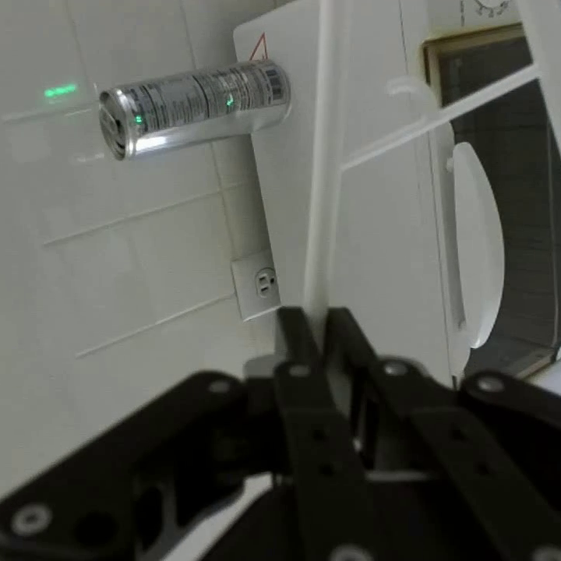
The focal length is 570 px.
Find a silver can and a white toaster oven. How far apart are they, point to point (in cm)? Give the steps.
Silver can: at (195, 106), depth ≈ 45.3 cm
White toaster oven: at (383, 226), depth ≈ 45.2 cm
Difference in the image plane ≈ 17.6 cm
Depth difference = 45.3 - 45.2 = 0.1 cm
Distance = sqrt(difference in the image plane^2 + depth difference^2) = sqrt(17.6^2 + 0.1^2) = 17.6 cm
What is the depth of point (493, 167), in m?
0.52
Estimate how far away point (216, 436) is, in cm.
11.6
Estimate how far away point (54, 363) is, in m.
0.55
